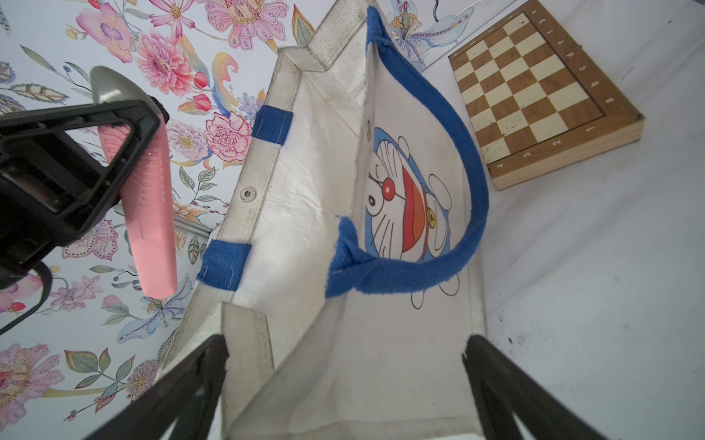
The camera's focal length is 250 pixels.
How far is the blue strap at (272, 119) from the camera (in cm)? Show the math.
Real span ≈ 3.5 cm
Edges: (267, 140), (276, 108)
Apparent span = √((276 − 267)² + (140 − 108)²) = 33 px
Depth = focal length × real span ÷ apparent span = 250 × 3.5 ÷ 33 = 26.5 cm
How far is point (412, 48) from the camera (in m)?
0.497
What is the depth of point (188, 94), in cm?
56.0
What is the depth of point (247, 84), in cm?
54.4
